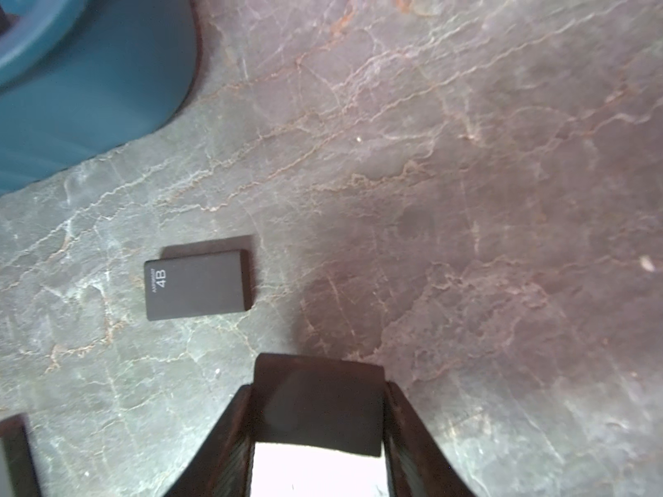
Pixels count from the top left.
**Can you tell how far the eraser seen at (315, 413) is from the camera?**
Depth: 9.0 cm.

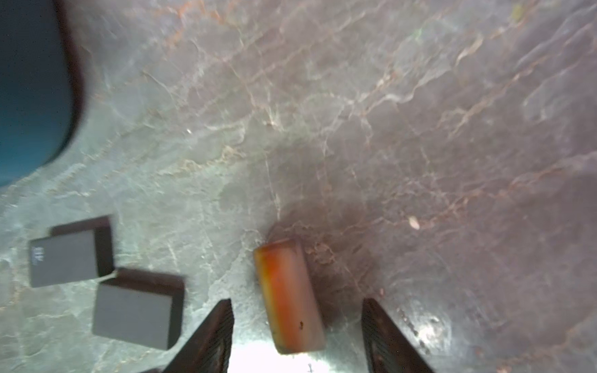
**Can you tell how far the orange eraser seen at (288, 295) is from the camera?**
Depth: 9.8 cm.

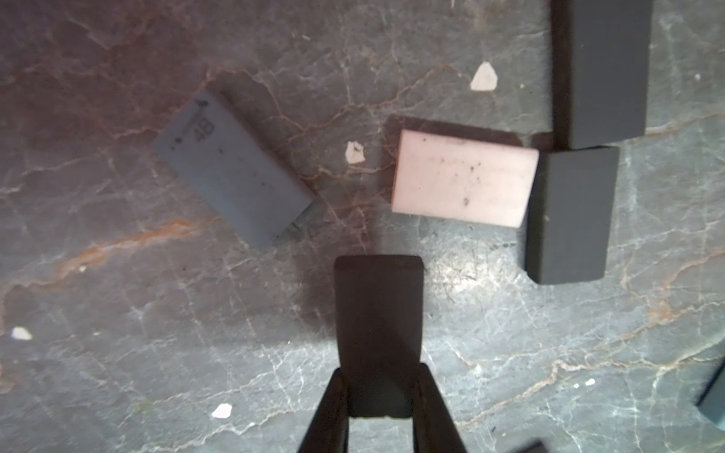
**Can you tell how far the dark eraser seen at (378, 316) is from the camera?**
Depth: 8.6 cm.

